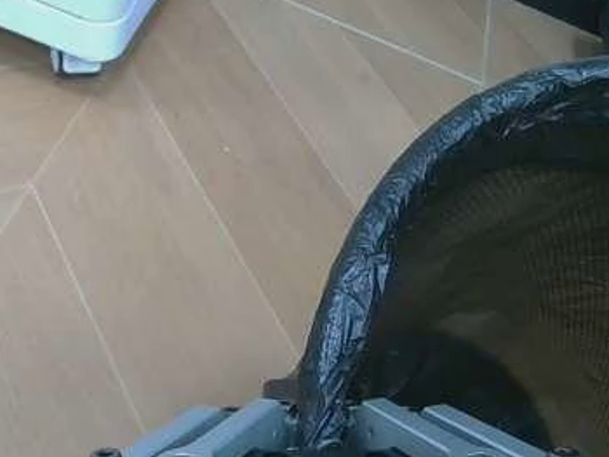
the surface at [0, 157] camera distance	0.58 metres
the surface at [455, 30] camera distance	0.92 metres
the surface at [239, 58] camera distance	0.75 metres
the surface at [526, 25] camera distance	0.98 metres
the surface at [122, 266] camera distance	0.56 metres
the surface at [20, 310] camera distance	0.51 metres
